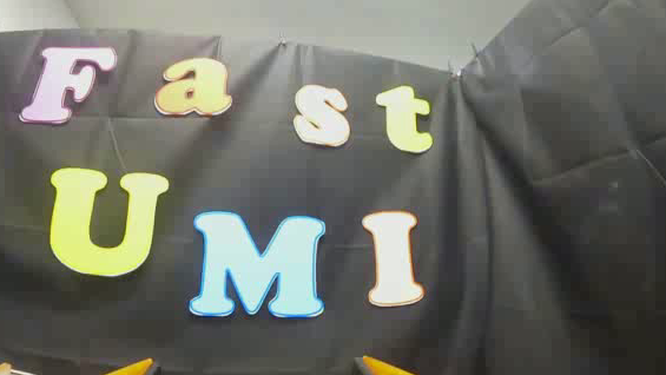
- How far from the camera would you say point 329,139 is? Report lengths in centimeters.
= 113.2
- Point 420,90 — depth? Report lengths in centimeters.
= 131.4
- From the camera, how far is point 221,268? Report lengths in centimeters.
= 89.5
